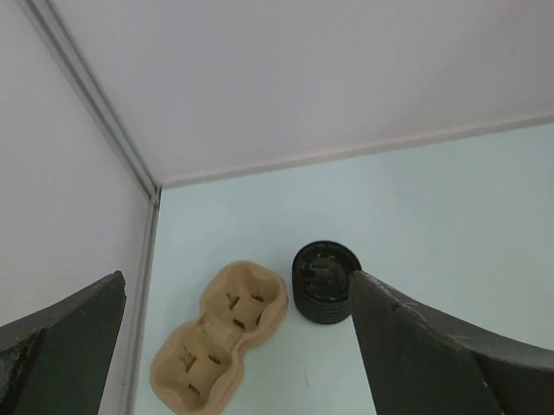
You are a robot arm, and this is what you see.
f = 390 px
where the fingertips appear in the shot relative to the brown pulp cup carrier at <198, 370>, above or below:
Above.
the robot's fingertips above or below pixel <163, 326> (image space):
Above.
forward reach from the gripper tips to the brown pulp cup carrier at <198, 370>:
10.4 cm.
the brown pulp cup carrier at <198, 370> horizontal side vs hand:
Left.
